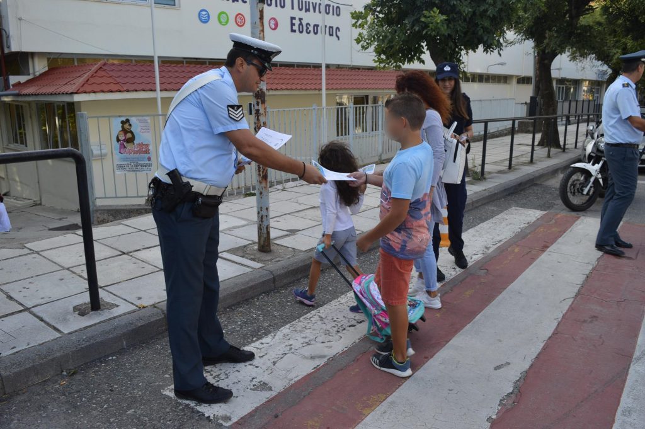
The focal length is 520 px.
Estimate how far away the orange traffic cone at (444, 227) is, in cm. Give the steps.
Edge pixels: (444, 208), (445, 247)
True span ~ 37.8 cm
Span in pixels = sqrt((445 - 444)**2 + (247 - 208)**2) = 39 px
Depth = focal length * true span / span in pixels = 520 * 37.8 / 39 = 504.0 cm
